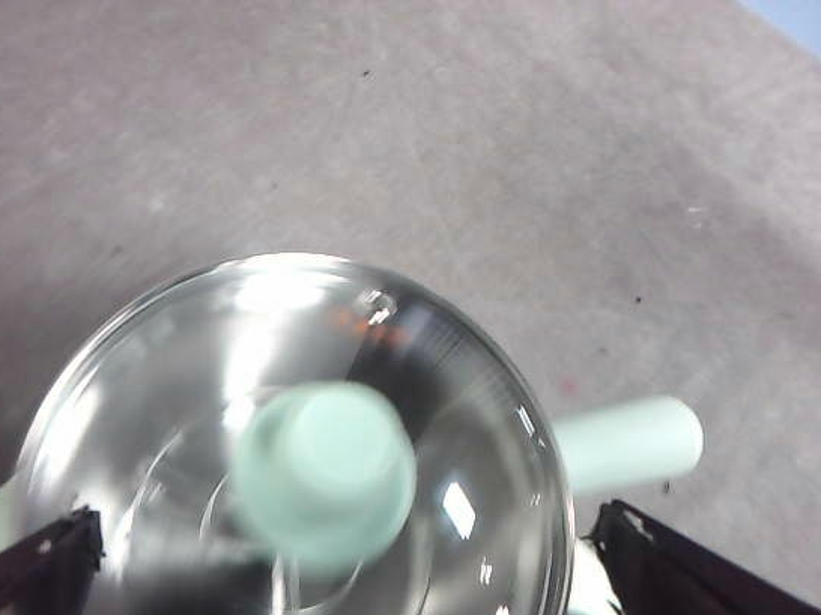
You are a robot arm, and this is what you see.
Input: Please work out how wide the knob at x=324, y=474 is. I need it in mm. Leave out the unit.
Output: 47
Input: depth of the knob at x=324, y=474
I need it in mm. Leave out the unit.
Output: 157
